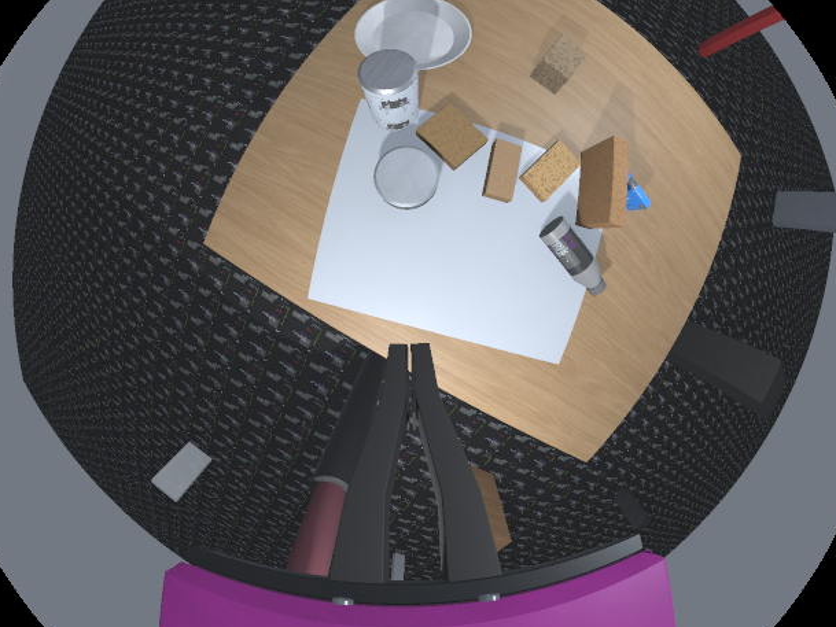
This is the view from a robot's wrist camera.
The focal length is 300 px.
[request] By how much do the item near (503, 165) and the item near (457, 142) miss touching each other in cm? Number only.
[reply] 0.9
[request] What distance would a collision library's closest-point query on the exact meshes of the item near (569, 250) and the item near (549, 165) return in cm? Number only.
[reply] 3.0
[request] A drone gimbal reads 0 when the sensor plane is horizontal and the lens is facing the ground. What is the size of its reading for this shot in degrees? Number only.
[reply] 13
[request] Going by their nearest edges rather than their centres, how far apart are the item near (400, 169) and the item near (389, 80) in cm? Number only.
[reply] 3.4
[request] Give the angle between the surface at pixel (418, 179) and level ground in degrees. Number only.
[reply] 0
